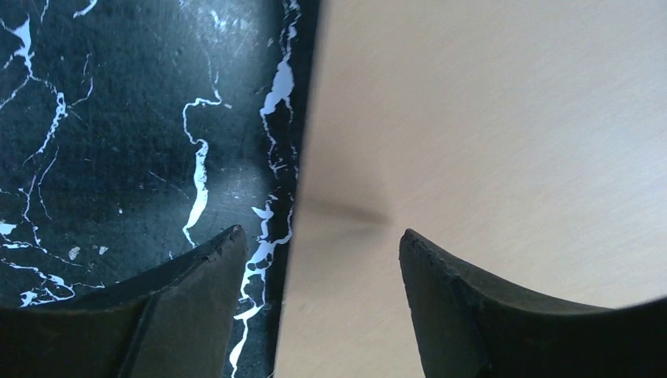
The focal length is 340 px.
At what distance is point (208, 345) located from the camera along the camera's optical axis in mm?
104

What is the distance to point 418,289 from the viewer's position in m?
0.12

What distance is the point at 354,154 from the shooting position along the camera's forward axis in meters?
0.20

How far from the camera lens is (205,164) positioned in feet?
0.56

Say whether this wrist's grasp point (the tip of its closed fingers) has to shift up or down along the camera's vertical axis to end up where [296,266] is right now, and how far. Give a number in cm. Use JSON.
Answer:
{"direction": "down", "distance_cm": 3.0}

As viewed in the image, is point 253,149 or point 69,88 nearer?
point 69,88

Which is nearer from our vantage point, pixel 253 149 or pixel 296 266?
pixel 253 149

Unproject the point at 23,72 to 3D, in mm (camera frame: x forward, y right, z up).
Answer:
(130, -117, 46)

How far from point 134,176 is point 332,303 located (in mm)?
150

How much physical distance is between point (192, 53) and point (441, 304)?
0.14 m

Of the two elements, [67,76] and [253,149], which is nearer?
[67,76]

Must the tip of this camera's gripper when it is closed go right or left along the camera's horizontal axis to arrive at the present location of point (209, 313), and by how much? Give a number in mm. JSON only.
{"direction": "left", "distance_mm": 34}

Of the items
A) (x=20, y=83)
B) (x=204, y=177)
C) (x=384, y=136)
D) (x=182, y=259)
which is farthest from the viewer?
(x=384, y=136)

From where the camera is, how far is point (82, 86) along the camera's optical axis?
139 mm

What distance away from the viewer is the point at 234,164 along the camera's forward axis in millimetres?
178

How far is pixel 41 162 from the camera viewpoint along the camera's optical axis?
143mm

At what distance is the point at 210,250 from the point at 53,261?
10.3 cm

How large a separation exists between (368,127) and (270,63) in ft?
0.21

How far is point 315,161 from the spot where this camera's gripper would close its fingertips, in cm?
5.8

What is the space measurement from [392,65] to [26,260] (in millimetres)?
202

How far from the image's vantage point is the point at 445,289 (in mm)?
93

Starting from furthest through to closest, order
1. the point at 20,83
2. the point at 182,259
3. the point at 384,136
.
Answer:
the point at 384,136
the point at 20,83
the point at 182,259

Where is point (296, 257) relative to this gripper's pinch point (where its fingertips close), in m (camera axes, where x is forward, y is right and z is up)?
(0.067, -0.017, -0.023)

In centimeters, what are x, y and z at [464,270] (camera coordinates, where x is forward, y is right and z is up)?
(9.5, 3.9, -2.2)

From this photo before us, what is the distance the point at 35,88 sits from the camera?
0.436 ft

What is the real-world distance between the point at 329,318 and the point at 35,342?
8.39 inches

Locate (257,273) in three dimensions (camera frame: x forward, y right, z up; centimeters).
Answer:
(21.1, -4.3, -5.0)
